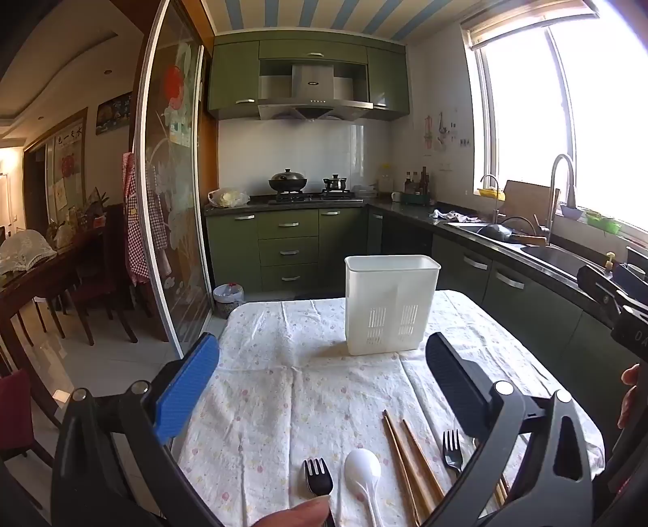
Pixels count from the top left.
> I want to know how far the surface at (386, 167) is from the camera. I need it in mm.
2328
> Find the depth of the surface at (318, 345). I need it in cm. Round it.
43
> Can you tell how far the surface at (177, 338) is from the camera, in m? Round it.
1.08
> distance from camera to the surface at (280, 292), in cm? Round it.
207
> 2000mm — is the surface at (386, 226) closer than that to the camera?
yes
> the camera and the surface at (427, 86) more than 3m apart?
no
